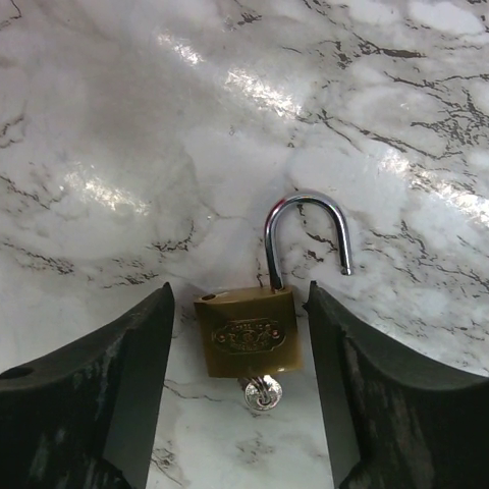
**How far away from the fingertips is the brass padlock?**
0.5 inches

